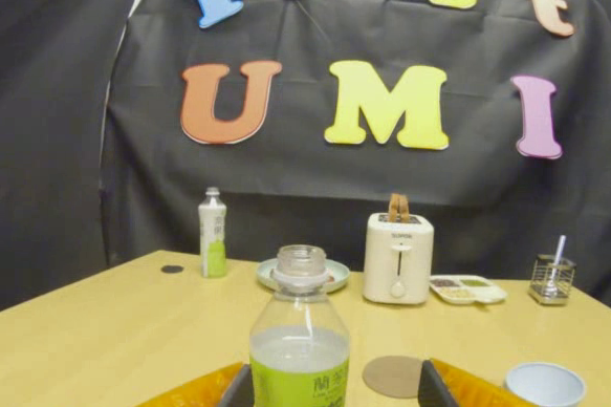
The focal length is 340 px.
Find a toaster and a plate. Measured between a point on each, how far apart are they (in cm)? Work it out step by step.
Toaster: pixel (397, 258), depth ≈ 57.1 cm
Plate: pixel (337, 275), depth ≈ 71.7 cm
Gap in the image plane ≈ 11.7 cm
Depth gap = 71.7 − 57.1 = 14.6 cm
Distance = √(gap in the image plane² + depth gap²) = √(11.7² + 14.6²) = 18.7 cm
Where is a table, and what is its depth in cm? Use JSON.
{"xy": [82, 343], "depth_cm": 29.8}
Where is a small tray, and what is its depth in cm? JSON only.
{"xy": [467, 290], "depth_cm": 65.8}
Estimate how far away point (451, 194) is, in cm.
85.1
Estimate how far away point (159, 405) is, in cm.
9.3
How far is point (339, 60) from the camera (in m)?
0.84
